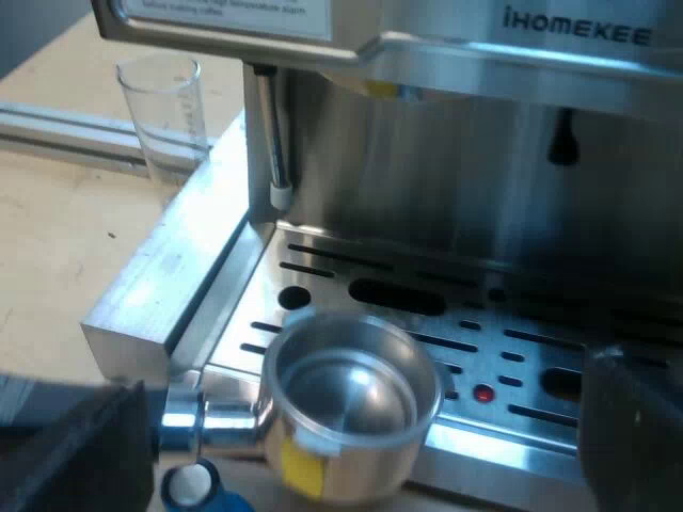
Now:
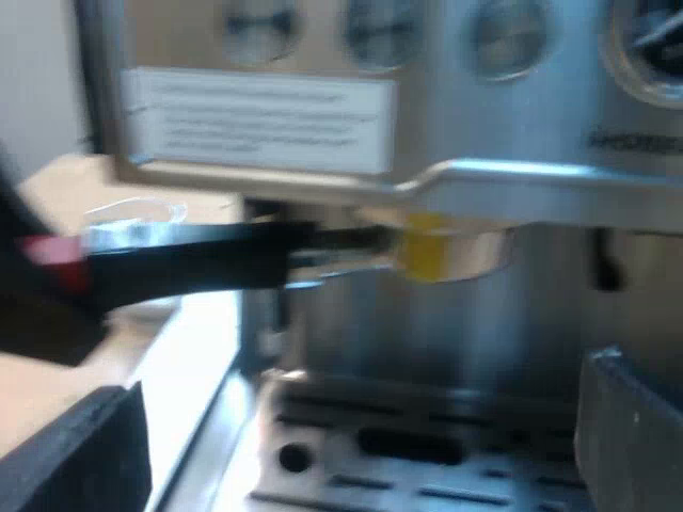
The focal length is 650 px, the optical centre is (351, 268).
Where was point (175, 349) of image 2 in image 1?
[199, 199]
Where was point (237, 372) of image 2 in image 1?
[249, 223]
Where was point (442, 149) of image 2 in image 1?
[381, 20]
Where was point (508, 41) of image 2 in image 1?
out of view
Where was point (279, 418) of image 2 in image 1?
[283, 264]
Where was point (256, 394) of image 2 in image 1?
[265, 241]
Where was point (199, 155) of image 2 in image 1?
[173, 16]
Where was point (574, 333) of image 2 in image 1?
[557, 204]
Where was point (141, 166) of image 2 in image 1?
[129, 23]
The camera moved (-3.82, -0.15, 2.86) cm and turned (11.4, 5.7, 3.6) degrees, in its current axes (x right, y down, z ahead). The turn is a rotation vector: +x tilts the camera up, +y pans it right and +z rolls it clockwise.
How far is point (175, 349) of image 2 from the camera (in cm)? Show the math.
In image 1: (199, 199)
Lens distortion: small
Without the rotation = (199, 199) rotated by (-11.4, -5.7, -3.6) degrees = (129, 341)
Disparity in x = 129 - 175 = -46 px
Pixels from centre = 129 - 351 = -222 px
Depth = (focal length · move right - pixels from centre · move ahead) / disparity = (650 · (-3.82) - (-222) · 2.86) / (-46) = (-2483 - (-634.92)) / (-46) = -1848.08 / (-46) = 40.2 cm
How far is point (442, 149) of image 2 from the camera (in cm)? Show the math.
In image 1: (381, 20)
Lens distortion: small
Without the rotation = (381, 20) rotated by (-11.4, -5.7, -3.6) degrees = (305, 160)
Disparity in x = 305 - 442 = -137 px
Pixels from centre = 305 - 351 = -46 px
Depth = (focal length · move right - pixels from centre · move ahead) / disparity = (650 · (-3.82) - (-46) · 2.86) / (-137) = (-2483 - (-131.56)) / (-137) = -2351.44 / (-137) = 17.2 cm
